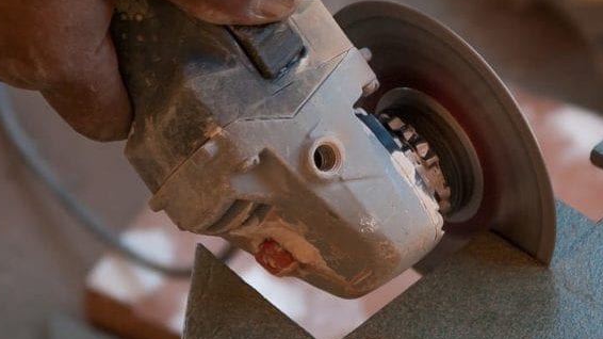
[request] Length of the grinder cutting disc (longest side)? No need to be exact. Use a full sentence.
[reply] The object referred to as the grinder cutting disc is roughly 11 centimetres long.
